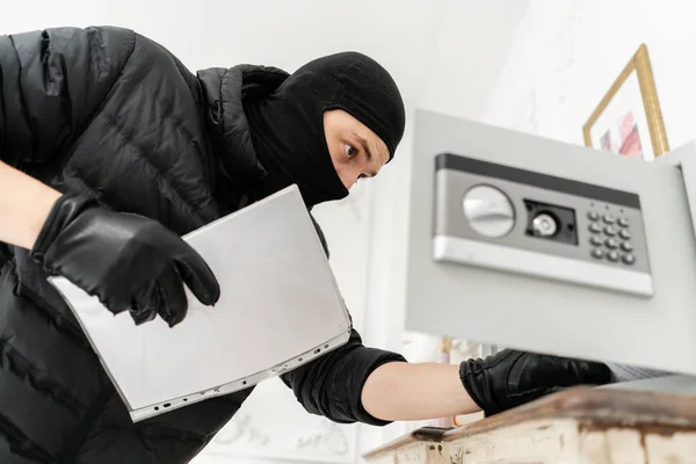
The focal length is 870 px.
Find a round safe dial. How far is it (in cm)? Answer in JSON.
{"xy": [488, 211], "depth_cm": 84.3}
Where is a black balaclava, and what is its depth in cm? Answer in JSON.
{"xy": [305, 121], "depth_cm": 127.3}
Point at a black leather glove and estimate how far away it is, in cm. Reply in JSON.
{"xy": [124, 260], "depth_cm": 89.0}
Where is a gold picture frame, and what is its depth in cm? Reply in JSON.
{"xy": [631, 109], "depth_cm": 139.2}
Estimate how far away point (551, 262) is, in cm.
84.1
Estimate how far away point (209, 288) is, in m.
0.96
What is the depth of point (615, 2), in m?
1.52
